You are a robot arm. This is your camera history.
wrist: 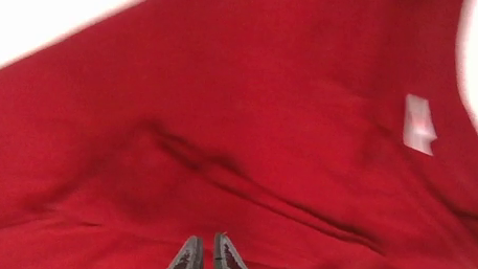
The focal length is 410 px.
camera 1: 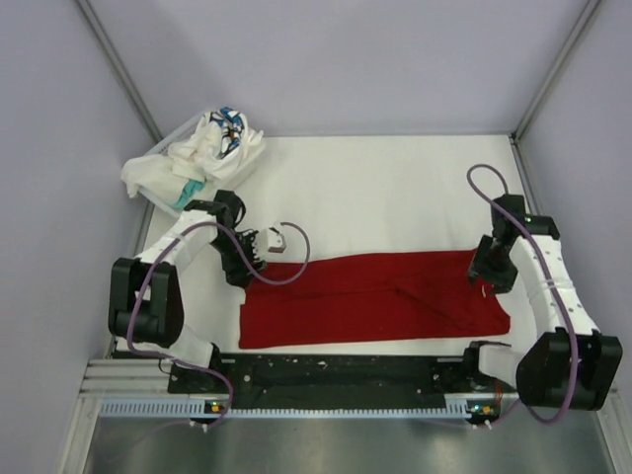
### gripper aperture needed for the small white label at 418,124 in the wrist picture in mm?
17 mm

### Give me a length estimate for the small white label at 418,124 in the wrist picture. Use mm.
31 mm

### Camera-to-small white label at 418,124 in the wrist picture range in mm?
239 mm

